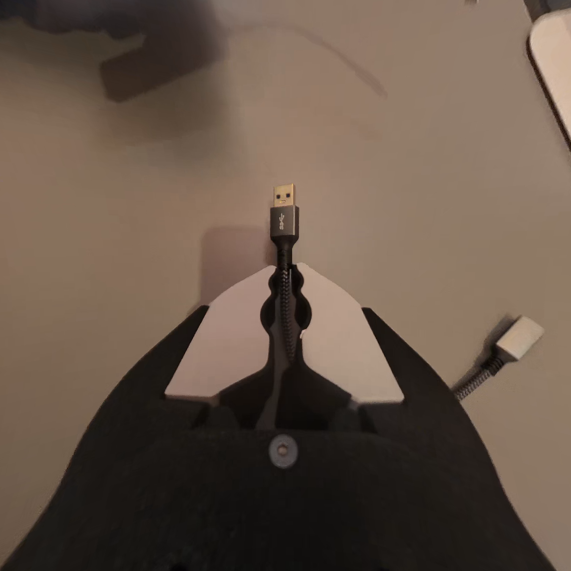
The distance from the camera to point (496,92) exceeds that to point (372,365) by 125 mm.
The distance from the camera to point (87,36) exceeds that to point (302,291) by 72 mm.
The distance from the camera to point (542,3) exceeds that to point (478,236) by 28 mm.
